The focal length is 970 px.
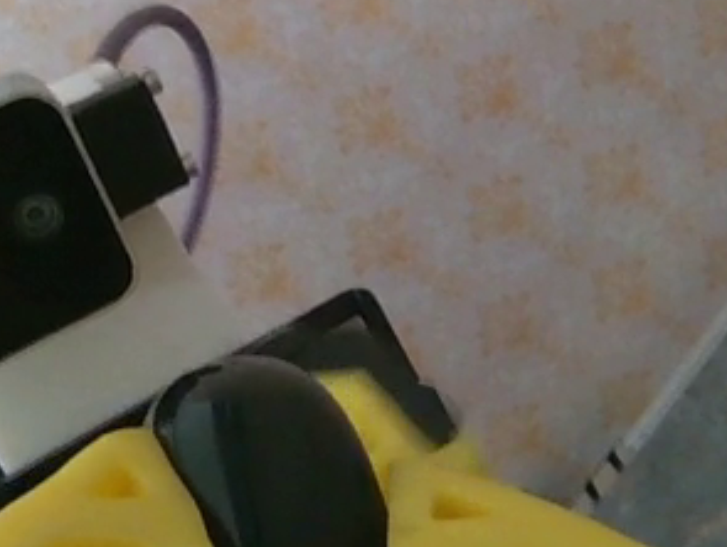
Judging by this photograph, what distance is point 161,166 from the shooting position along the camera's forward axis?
0.18 m

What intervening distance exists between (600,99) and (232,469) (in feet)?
2.25

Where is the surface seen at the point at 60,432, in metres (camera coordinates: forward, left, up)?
(0.183, 0.057, -0.029)

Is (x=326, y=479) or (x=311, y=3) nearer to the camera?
(x=326, y=479)

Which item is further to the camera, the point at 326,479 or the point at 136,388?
the point at 136,388

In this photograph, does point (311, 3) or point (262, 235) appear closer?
point (311, 3)

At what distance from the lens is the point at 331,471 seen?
86 mm

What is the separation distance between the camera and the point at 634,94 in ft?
2.40

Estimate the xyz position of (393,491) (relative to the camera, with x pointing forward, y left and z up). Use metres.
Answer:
(0.086, -0.002, -0.018)

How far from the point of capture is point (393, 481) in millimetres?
87

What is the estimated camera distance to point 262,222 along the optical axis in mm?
726

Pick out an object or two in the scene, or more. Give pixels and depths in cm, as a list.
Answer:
- case (287, 506): 8.3 cm

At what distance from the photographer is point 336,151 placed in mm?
716

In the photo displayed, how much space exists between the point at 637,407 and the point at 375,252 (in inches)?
10.04

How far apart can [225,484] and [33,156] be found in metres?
0.09

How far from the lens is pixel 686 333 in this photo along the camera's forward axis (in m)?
0.80

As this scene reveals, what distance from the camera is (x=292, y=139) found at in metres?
0.71

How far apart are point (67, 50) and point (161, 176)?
0.54 m
